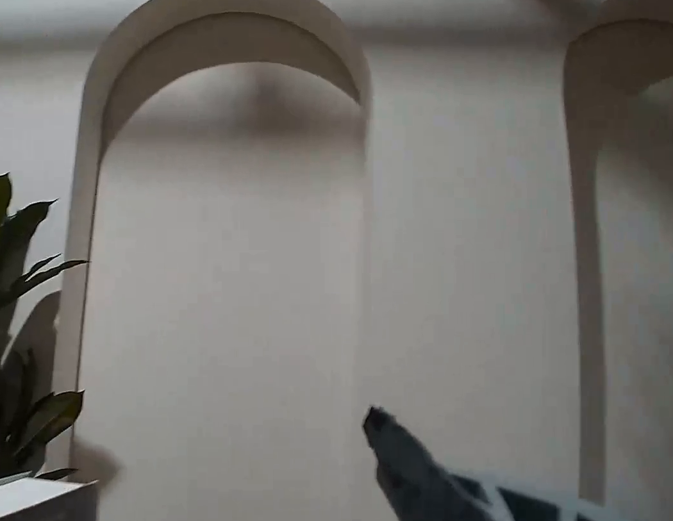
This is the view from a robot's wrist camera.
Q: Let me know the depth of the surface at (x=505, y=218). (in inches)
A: 65 in
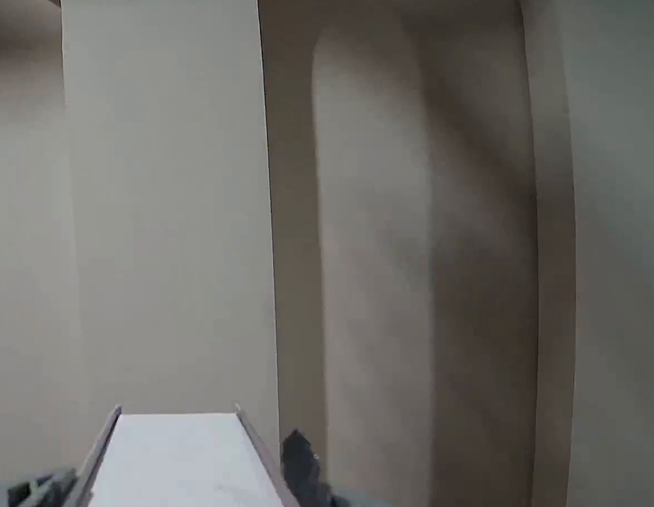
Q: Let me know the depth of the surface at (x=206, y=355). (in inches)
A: 52 in
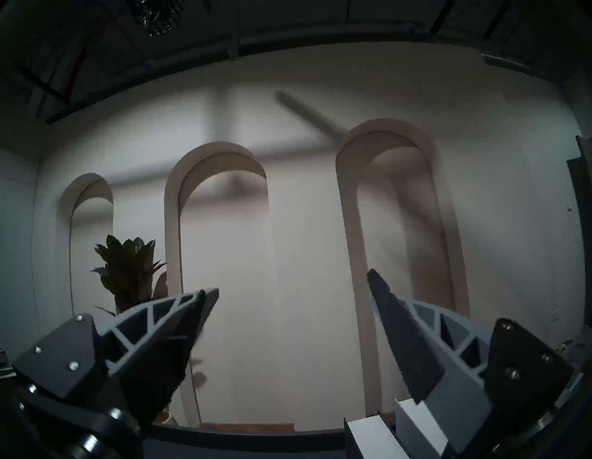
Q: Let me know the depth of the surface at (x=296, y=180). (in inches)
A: 62 in
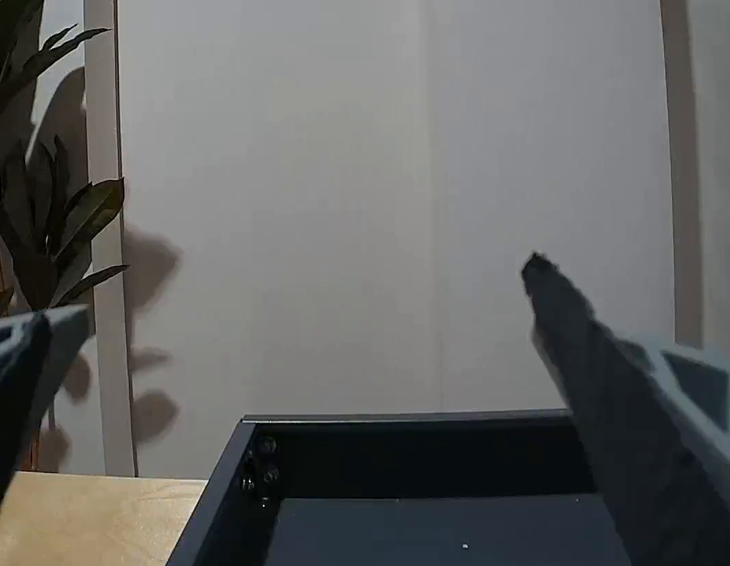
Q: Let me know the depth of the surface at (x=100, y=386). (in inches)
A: 61 in
